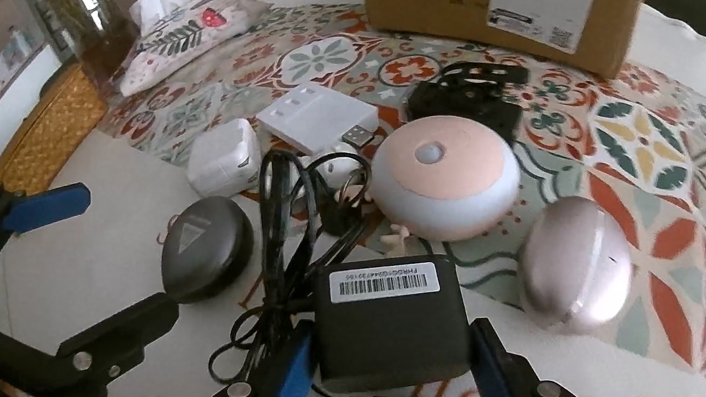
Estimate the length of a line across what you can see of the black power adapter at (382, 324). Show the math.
True span: about 5.1 cm
Opposite edges: (314, 331), (466, 316)
Span in the image = sqrt((466 - 314)^2 + (331 - 316)^2) = 153 px
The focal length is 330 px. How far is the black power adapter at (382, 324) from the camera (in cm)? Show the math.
Depth = focal length * true span / span in the image = 330 * 5.1 / 153 = 11.0 cm
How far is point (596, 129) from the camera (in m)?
0.18
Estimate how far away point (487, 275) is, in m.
0.14
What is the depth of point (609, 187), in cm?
16.0
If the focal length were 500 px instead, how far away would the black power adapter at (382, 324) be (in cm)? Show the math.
Depth = focal length * true span / span in the image = 500 * 5.1 / 153 = 16.7 cm
